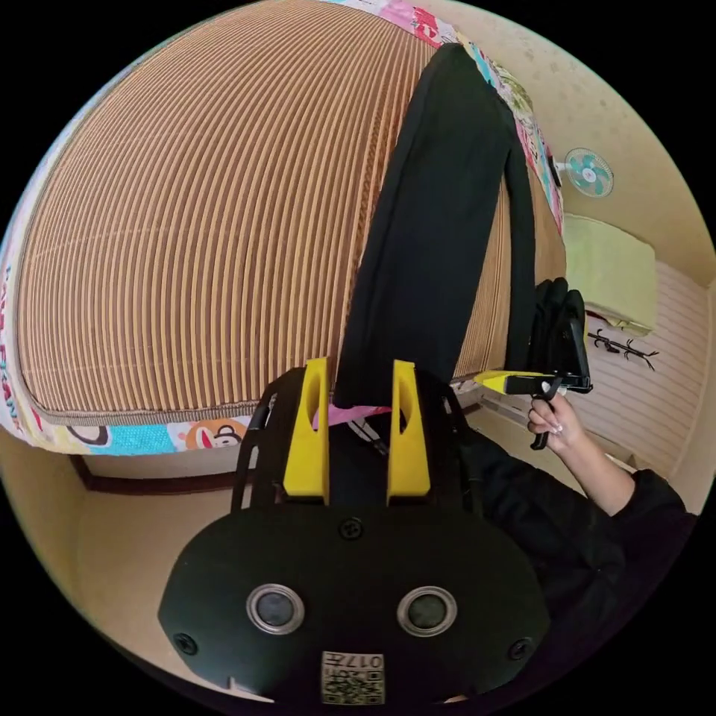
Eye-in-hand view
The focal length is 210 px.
depth at the black pants at pixel (440,224) ... 21.2 centimetres.
camera range to the spot at pixel (338,400) ... 21.6 centimetres.
farther item, the spot at pixel (469,228) vs the spot at pixel (435,204) ... The spot at pixel (469,228).
shallower of the spot at pixel (438,303) and the spot at pixel (517,335) ... The spot at pixel (438,303).
real distance the spot at pixel (469,228) to the black pants at pixel (440,224) ... 6.2 centimetres.
closer: the spot at pixel (399,491) or the spot at pixel (520,323) ... The spot at pixel (399,491).
